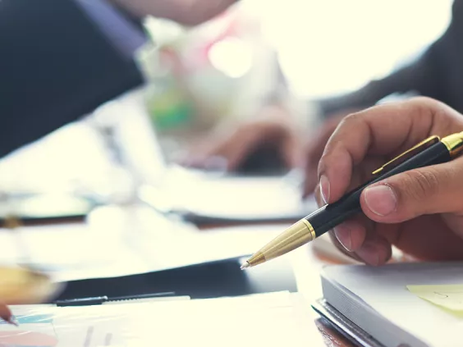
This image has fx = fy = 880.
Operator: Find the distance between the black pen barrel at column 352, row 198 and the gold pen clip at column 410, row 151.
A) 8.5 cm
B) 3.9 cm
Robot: B
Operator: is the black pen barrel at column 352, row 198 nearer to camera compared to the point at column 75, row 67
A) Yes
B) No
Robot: A
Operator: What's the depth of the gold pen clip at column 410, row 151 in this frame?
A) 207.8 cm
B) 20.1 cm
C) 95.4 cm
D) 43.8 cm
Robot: D
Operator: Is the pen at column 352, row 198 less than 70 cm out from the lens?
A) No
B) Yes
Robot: B
